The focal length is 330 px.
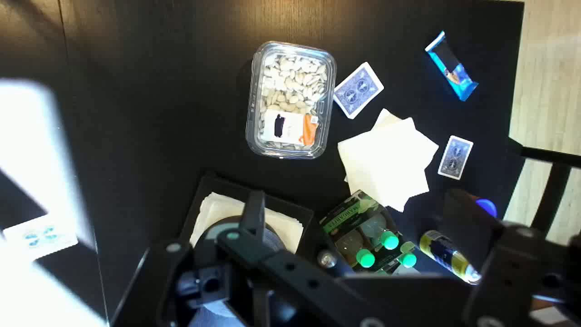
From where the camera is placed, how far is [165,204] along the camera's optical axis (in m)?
0.60

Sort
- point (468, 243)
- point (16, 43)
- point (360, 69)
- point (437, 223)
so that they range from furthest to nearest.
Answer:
1. point (437, 223)
2. point (360, 69)
3. point (16, 43)
4. point (468, 243)

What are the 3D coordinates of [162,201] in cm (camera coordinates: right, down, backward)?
(-23.4, 6.6, -60.2)

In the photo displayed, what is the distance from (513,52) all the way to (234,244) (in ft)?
2.74

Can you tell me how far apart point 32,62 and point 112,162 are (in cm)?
18.6

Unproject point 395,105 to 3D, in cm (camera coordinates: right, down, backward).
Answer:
(21.1, -12.1, -67.7)

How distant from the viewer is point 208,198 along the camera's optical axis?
573 millimetres

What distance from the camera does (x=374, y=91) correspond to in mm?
656

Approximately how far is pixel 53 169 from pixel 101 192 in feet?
0.26

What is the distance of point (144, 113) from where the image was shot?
1.851 ft

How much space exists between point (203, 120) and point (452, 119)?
0.52 m

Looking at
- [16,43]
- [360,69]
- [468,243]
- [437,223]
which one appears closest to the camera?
[468,243]

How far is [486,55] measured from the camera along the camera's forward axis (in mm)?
707

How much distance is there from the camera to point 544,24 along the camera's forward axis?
1757 mm

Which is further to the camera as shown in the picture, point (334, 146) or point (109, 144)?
point (334, 146)

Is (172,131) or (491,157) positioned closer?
(172,131)

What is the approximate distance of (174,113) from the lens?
57.6 centimetres

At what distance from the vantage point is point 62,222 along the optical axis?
1.853 ft

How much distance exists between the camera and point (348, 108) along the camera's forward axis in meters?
0.65

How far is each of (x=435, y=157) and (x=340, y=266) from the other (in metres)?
0.31

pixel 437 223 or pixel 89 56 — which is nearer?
pixel 89 56

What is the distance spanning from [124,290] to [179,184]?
8.65 inches

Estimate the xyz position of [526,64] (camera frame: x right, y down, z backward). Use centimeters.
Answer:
(125.5, -53.8, -177.9)
